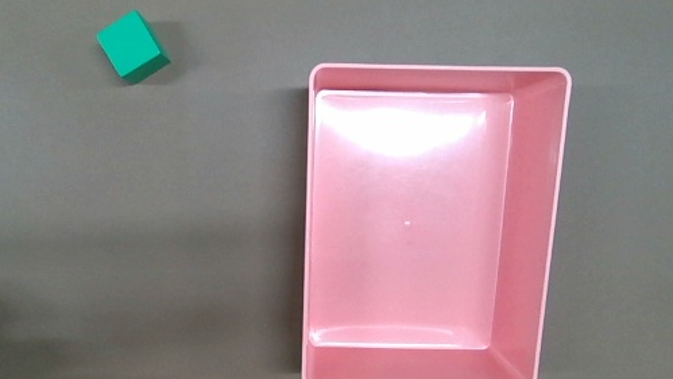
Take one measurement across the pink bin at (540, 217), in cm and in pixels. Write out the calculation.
Physical size: about 25.4 cm
Edge pixels: (306, 226), (552, 232)
Apparent size = sqrt((552 - 306)^2 + (232 - 226)^2) = 246 px
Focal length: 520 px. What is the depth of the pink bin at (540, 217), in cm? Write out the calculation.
Depth = focal length * physical size / apparent size = 520 * 25.4 / 246 = 53.7 cm
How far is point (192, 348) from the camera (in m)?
0.638
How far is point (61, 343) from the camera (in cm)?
64.1
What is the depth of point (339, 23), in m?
0.558
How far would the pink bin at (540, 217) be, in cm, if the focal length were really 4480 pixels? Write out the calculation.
Depth = focal length * physical size / apparent size = 4480 * 25.4 / 246 = 462.6 cm
